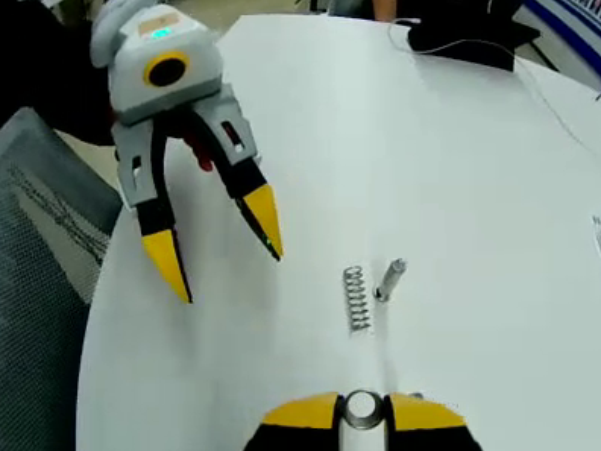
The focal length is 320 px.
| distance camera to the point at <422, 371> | 8.6in |
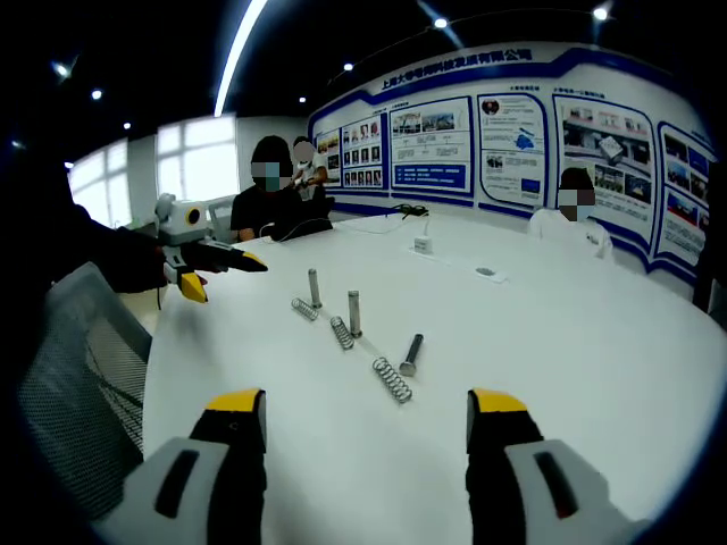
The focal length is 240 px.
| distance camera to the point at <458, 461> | 5.0in |
